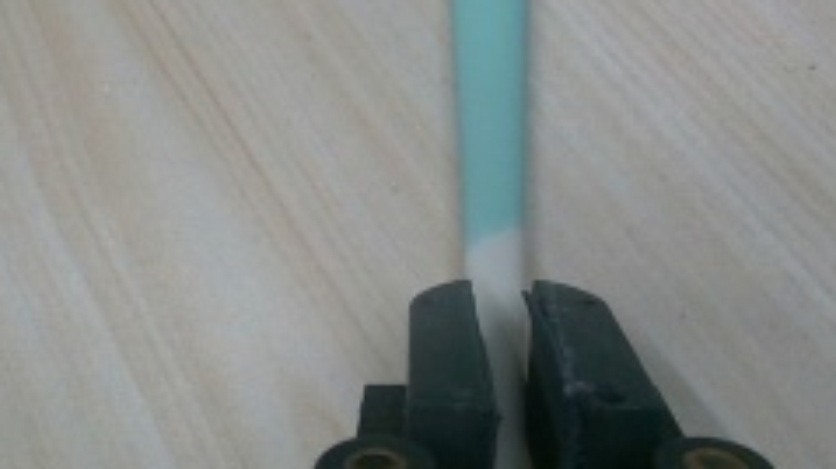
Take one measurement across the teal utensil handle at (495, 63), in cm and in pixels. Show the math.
Physical size ~ 1.2 cm
Edges: (456, 63), (526, 63)
Size in the image = 526 - 456 = 70 px
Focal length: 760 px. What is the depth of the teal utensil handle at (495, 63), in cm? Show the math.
Depth = focal length * physical size / size in the image = 760 * 1.2 / 70 = 13.0 cm
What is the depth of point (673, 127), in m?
0.12
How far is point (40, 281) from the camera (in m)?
0.13
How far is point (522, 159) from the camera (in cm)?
12.5
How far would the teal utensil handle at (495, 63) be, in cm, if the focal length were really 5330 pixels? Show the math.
Depth = focal length * physical size / size in the image = 5330 * 1.2 / 70 = 91.4 cm
